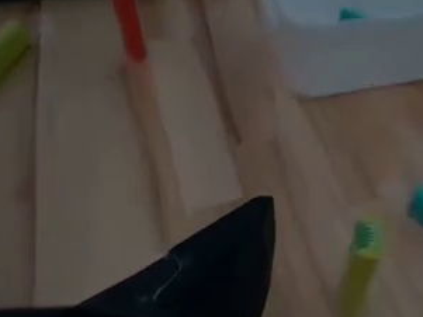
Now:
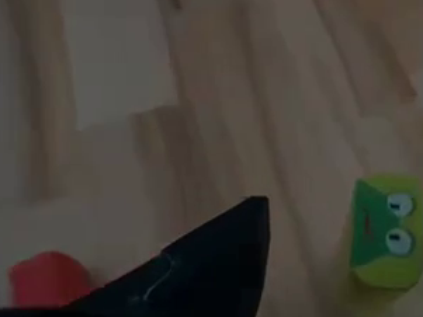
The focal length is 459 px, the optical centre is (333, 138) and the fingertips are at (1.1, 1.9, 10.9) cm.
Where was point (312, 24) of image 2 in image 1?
[319, 154]
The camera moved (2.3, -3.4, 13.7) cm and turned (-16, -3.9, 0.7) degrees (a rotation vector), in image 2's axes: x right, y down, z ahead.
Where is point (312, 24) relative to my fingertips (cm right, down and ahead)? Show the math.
Same point in image 1: (319, 154)
Lens distortion: small
With the camera's turn undone = (319, 154) rotated by (16, 3.9, -0.7) degrees = (350, 23)
Disparity in x = 350 − 312 = 38 px
Pixels from centre = 350 − 333 = 17 px
Depth = (focal length × move right − pixels from centre × move ahead) ÷ disparity = (459 × 2.3 − 17 × 13.7) ÷ 38 = (1055.7 − 232.9) ÷ 38 = 822.8 ÷ 38 = 21.7 cm
Right of the camera = (x − centre x) × depth ÷ focal length = (312 − 333) × 21.7 ÷ 459 = -1.0 cm
Down from the camera = (y − centre y) × depth ÷ focal length = (24 − 138) × 21.7 ÷ 459 = -5.4 cm
Offset = (right, down, depth) − fingertips = (-1.0, -5.4, 21.7) − (1.1, 1.9, 10.9) = (-2.1, -7.3, 10.8) cm
Between the fingers? no
